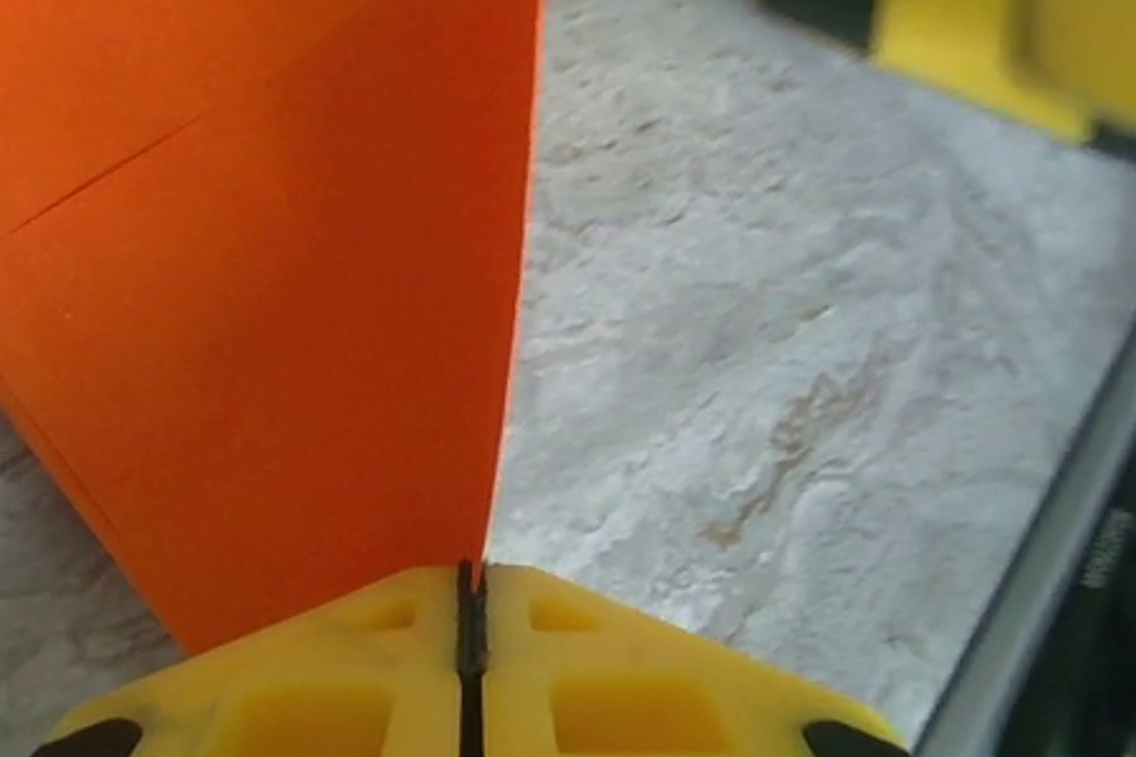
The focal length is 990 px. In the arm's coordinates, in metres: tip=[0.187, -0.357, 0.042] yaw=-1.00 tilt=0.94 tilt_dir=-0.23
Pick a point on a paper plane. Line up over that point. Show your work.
Paper plane: pixel (195, 23)
Going straight down, the gripper lands at: (325, 591)
Gap right in the picture: about -0.019 m
Gap up in the picture: about 0.061 m
Picture right, in the arm's axes = (cos(yaw), sin(yaw)) = (cos(-1.00), sin(-1.00)) = (0.540, -0.841)
Picture up, in the arm's axes = (-sin(yaw), cos(yaw)) = (0.841, 0.540)
Move = gap right * picture right + gap up * picture up = -0.019 * (0.540, -0.841) + 0.061 * (0.841, 0.540) = (0.041, 0.049) m
Goal = tip + move = (0.187, -0.357) + (0.041, 0.049) = (0.228, -0.308) m
Length of the move = sqrt(0.041^2 + 0.049^2) = 0.064 m
Lined up before moving (within 0.02 m)? 0.064 >= 0.02, so no
